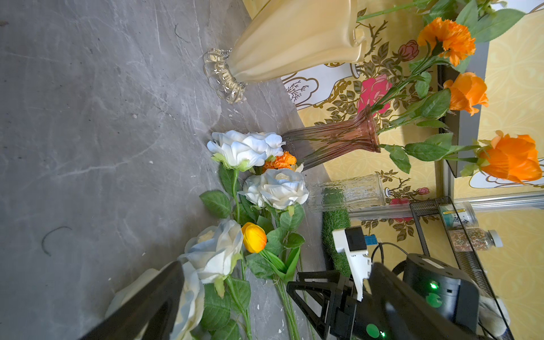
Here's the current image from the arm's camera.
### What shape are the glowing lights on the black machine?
The glowing lights are round.

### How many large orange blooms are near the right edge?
There are three large orange blooms there.

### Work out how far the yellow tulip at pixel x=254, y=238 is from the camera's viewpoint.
10.6 inches

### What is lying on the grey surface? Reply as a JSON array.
["white flowers", "yellow-orange flower", "orange flower", "green leaves and stems"]

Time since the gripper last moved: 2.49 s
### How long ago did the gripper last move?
2.49 s ago

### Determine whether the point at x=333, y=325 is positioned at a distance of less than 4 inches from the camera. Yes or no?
no

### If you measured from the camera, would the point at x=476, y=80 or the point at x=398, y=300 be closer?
the point at x=398, y=300

